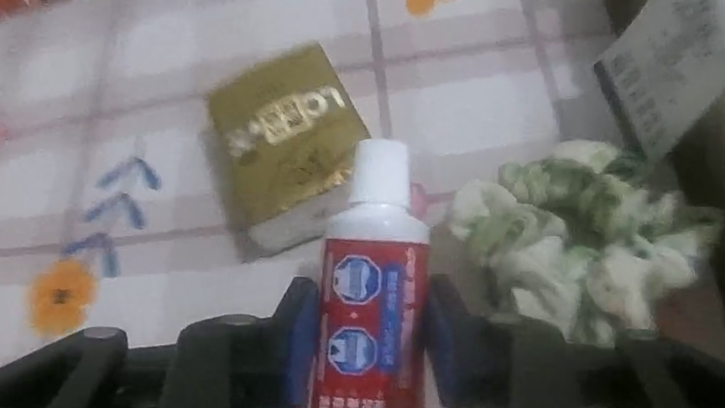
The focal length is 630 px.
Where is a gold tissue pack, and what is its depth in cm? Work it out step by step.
Position in the image: (285, 121)
Endpoints: (229, 174), (362, 120)
Size in the image = sqrt((362 - 229)^2 + (174 - 120)^2) = 144 px
Actual size ≈ 5.0 cm
Distance from the camera = focal length * actual size / size in the image = 630 * 5.0 / 144 = 21.9 cm
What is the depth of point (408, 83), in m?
0.25
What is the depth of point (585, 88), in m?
0.23
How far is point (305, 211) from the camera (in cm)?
20.8
